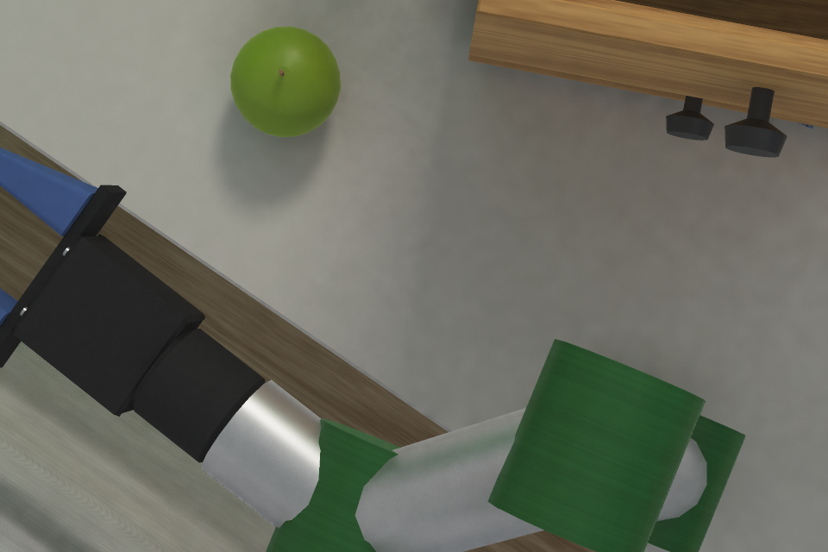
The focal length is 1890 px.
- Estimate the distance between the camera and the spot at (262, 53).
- 109.7 centimetres.
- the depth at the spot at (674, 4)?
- 89.4 centimetres.
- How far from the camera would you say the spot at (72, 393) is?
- 147.2 centimetres.
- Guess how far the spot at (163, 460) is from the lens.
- 144.8 centimetres.
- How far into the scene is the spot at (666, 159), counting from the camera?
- 115.1 centimetres.
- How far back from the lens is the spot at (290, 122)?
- 110.3 centimetres.
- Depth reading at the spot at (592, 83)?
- 113.7 centimetres.
